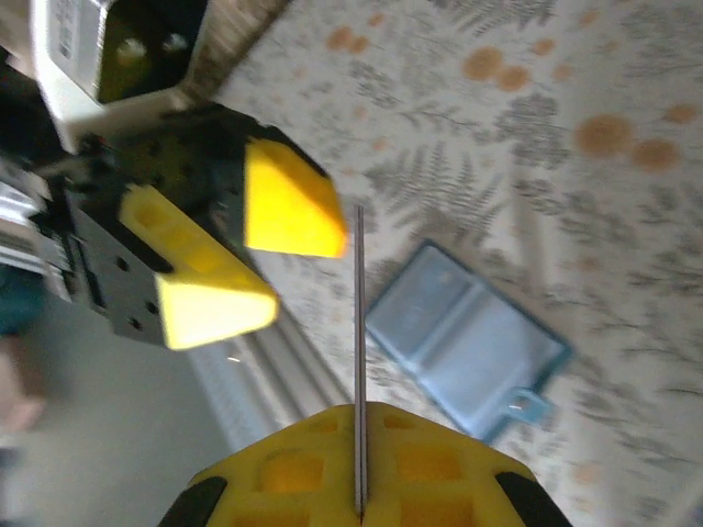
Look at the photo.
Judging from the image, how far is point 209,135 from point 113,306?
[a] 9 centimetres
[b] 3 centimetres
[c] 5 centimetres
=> a
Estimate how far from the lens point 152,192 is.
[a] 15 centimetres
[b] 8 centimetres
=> a
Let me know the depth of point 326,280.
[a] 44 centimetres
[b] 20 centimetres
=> a
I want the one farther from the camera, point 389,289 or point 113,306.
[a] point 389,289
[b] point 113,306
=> a
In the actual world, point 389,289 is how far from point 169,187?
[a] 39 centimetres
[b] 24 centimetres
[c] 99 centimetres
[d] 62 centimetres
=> b
